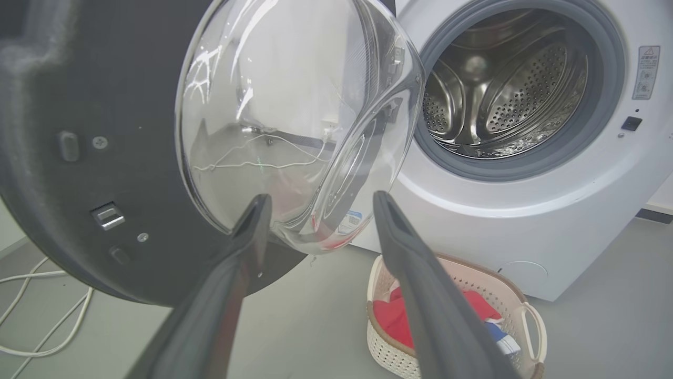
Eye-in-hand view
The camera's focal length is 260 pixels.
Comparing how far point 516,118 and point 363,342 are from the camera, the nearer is point 363,342.
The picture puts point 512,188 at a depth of 52 cm.
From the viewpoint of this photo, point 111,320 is 56 cm away.
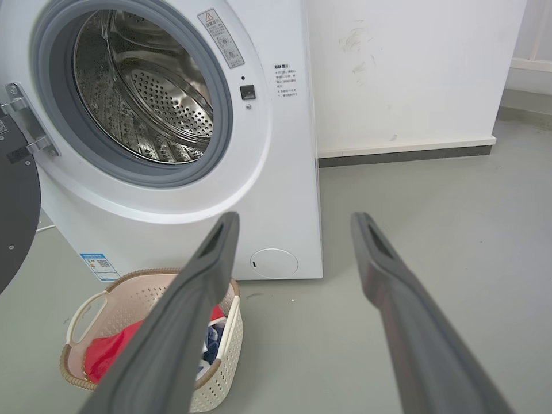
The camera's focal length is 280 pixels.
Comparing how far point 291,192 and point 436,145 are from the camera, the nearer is point 291,192.
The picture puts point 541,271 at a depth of 64 cm.
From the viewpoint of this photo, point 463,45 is 85 cm away.
